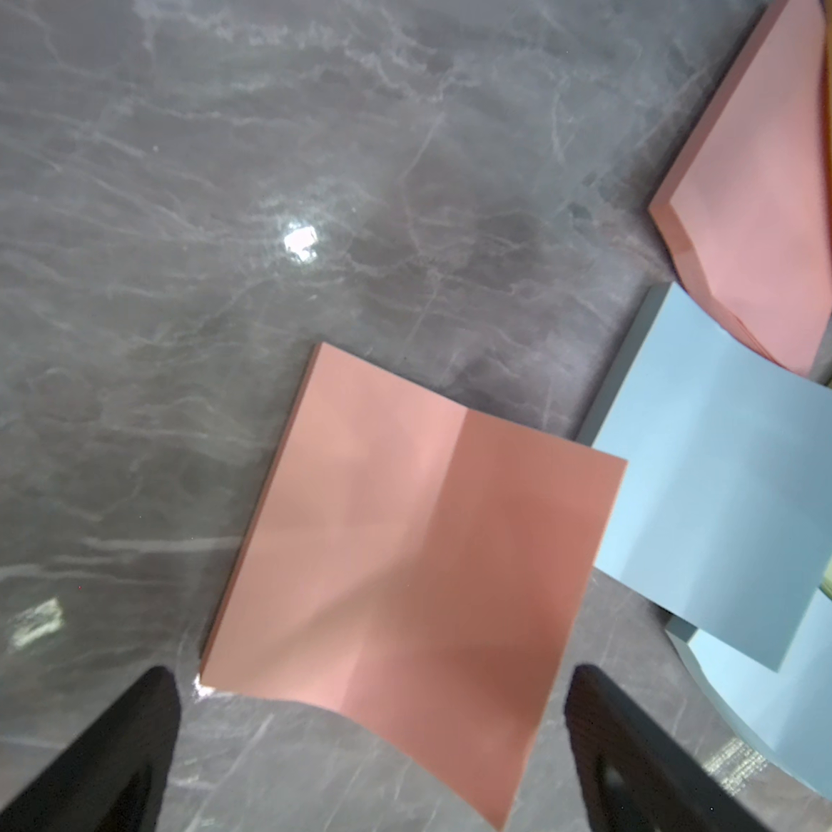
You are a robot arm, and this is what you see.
Q: If the curled top page @ (750, 450) slid straight toward the gripper, which way would it move across this image, right or left?
A: left
Q: If the two objects switched spots, which would shift right in the camera's view, the loose-looking blue page @ (812, 711) or the curled pink page @ (407, 584)?
A: the curled pink page
Q: Would the loose-looking blue page @ (812, 711) be on the left or right hand side of a person facing the camera head-on?
A: left
Q: From the camera's view, which side of the curled pink page @ (407, 584) should I push, right or left, to slide it toward the curled top page @ (750, 450)?
A: left
